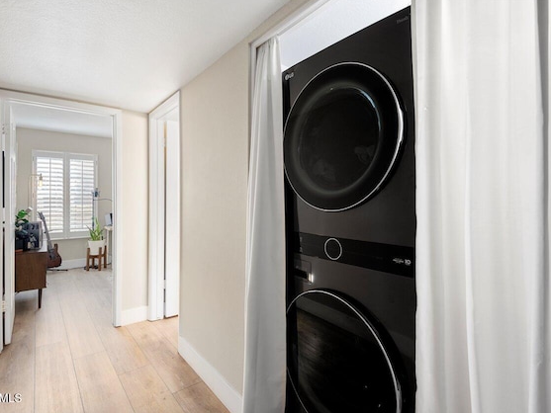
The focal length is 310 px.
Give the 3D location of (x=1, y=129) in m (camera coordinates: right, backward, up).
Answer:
(-2.33, -2.61, 0.65)

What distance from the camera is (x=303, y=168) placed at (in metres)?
1.37

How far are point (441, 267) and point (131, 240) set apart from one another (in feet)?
10.2

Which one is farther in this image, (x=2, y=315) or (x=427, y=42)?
(x=2, y=315)

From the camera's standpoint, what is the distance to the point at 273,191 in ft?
5.09

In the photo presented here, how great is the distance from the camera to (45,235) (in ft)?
15.6

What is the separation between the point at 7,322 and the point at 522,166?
12.1ft

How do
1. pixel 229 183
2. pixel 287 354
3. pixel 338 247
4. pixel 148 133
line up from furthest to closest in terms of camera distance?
pixel 148 133
pixel 229 183
pixel 287 354
pixel 338 247

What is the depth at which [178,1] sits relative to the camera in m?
1.46

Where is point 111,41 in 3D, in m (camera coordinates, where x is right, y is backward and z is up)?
(-0.96, -1.82, 0.97)

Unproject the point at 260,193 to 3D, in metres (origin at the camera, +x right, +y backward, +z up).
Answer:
(-0.07, -1.55, 0.07)

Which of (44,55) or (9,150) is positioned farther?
(9,150)

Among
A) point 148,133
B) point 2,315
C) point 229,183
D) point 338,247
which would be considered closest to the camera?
point 338,247

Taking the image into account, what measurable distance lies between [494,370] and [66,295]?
4704mm

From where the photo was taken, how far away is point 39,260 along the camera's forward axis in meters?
3.50

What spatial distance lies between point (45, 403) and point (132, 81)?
2.30 metres

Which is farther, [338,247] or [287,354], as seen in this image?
[287,354]

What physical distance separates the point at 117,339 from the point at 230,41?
8.85ft

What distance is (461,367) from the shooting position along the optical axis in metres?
0.84

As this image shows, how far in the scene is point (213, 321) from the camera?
2138mm

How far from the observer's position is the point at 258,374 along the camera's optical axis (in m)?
1.53

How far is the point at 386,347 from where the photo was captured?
1.01 m

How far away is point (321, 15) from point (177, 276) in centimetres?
290
